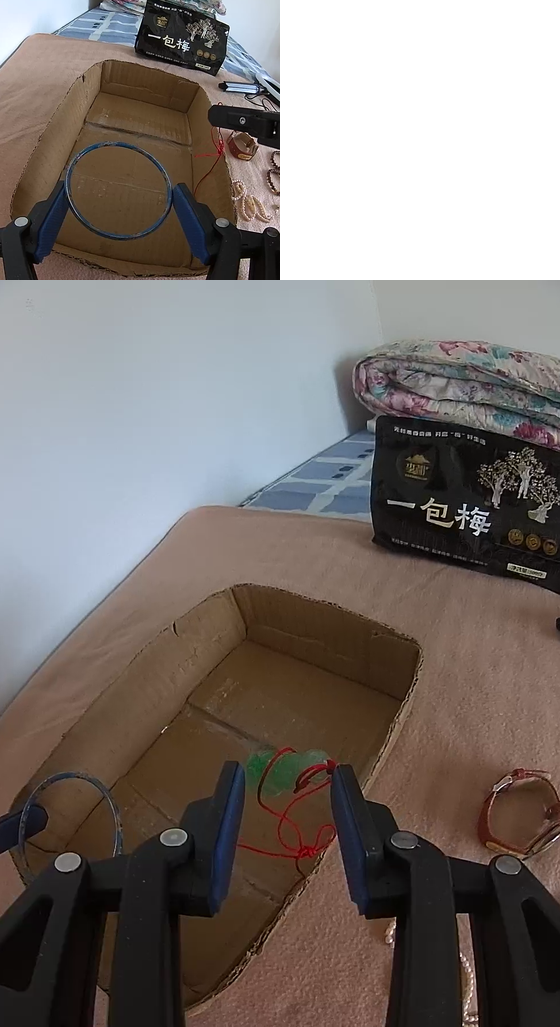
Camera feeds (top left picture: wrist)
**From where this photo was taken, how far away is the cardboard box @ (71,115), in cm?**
20.6 centimetres

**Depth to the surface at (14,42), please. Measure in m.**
0.339 metres

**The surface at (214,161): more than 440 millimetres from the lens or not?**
No

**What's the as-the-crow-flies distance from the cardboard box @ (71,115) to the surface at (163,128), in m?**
0.134 metres

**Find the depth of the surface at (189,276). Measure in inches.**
4.0 inches

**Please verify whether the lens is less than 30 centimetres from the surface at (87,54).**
No

